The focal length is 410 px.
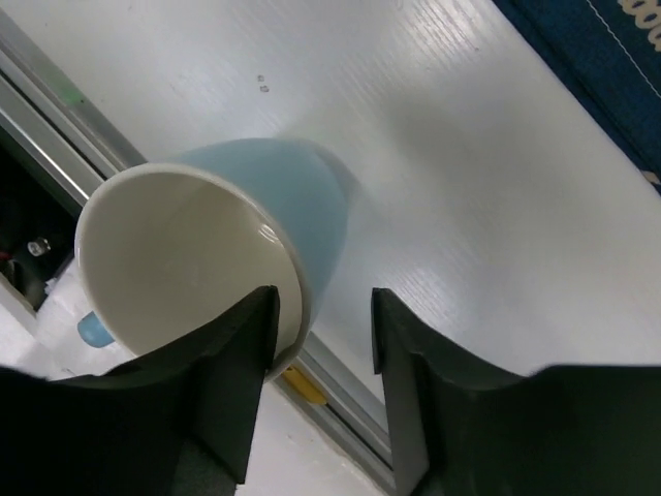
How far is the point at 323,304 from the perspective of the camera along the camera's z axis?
240mm

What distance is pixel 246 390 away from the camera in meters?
0.122

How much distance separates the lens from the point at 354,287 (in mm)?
230

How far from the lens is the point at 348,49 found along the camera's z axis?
185 mm

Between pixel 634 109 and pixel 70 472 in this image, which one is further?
pixel 634 109

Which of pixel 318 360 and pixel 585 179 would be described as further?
pixel 318 360

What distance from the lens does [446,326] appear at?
22.5cm

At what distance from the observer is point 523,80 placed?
0.564ft

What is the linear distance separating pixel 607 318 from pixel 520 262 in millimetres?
52

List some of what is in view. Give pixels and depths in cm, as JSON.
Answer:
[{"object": "cup", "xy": [310, 196], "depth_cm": 14.9}]

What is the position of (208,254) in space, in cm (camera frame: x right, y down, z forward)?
(-5.8, 0.4, 17.8)

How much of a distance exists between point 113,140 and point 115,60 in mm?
44

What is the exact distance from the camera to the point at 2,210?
262mm

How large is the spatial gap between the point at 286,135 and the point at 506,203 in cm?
11.4

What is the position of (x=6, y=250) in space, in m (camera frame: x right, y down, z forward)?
(-0.228, 0.004, 0.274)

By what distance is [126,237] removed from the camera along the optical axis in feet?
0.474

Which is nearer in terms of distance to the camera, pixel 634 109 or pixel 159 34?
pixel 634 109

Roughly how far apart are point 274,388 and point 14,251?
201mm
